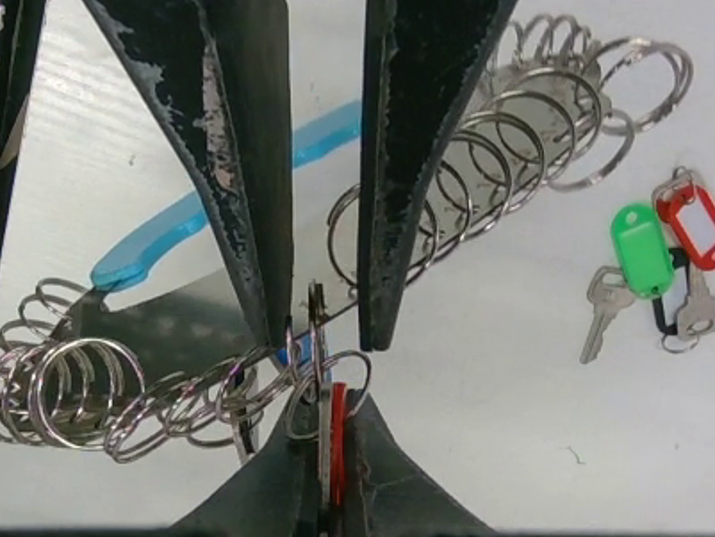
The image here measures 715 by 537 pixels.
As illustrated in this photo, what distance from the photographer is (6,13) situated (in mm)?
268

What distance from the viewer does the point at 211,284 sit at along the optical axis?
0.31 metres

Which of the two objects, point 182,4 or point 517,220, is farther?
point 517,220

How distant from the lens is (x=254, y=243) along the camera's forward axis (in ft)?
0.34

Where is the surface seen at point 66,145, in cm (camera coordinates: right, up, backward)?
(-12.0, 5.0, -28.9)

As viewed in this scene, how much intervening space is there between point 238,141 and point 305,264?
23.1cm

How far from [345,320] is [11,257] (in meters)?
0.15

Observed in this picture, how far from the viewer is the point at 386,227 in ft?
0.32

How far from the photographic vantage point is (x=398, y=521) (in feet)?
0.25

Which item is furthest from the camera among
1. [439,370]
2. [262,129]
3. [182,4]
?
[439,370]

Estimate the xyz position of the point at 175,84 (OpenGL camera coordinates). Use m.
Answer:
(-0.021, 0.021, -0.082)

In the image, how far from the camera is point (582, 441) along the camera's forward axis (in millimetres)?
375

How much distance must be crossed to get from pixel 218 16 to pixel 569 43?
9.89 inches

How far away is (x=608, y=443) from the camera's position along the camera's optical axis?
0.38 metres

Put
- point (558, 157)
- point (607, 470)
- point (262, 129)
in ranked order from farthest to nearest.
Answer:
point (607, 470)
point (558, 157)
point (262, 129)

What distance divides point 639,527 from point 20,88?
39.6cm

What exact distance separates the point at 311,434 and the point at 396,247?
0.113 ft

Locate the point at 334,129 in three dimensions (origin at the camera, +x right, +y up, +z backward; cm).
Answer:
(-1.0, 5.8, -29.8)

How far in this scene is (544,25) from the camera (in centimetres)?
29.3

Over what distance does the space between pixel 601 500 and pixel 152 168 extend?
302mm

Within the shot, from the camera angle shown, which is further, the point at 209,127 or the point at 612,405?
the point at 612,405

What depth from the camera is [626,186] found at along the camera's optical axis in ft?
1.06

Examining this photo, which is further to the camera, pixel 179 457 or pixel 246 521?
pixel 179 457
